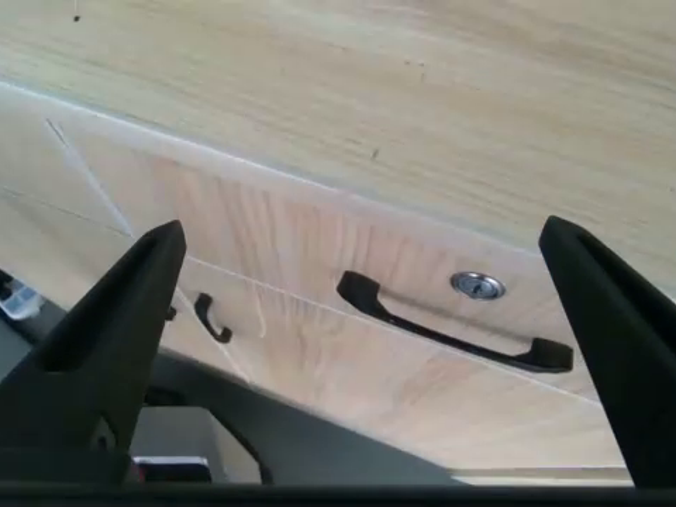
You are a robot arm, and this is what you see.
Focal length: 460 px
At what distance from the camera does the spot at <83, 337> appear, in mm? Around 81 millimeters
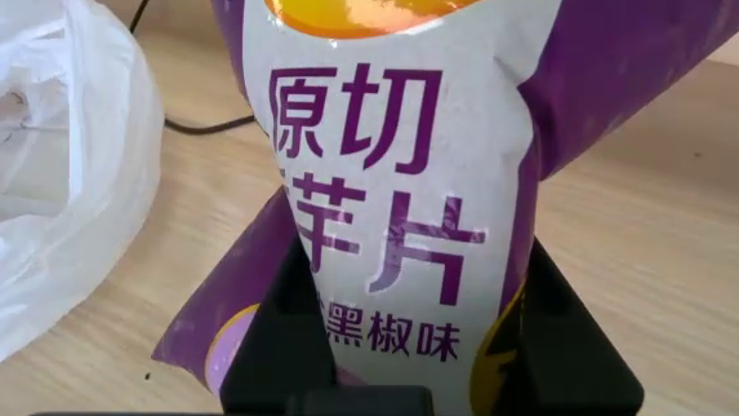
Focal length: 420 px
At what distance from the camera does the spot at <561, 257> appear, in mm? Around 279 millimeters
